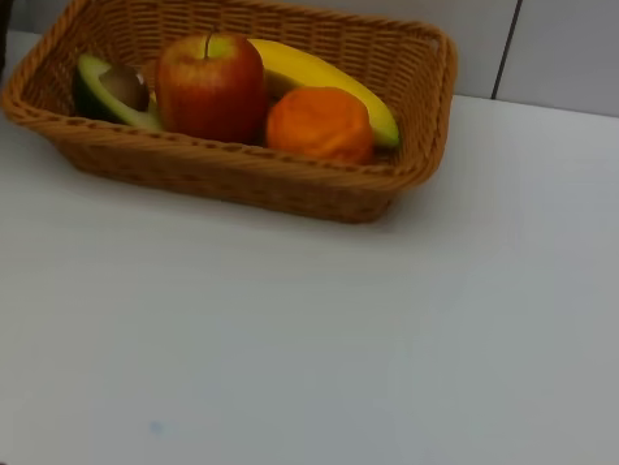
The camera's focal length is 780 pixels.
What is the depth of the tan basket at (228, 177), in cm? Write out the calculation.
Real size ≈ 29.4 cm
Edges: (21, 62), (446, 133)
Apparent size = √((446 - 21)² + (133 - 62)²) = 431 px
Distance from the camera = focal length · real size / apparent size = 780 · 29.4 / 431 = 53.2 cm
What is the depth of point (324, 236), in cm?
55.2
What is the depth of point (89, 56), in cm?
56.4
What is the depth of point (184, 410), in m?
0.446
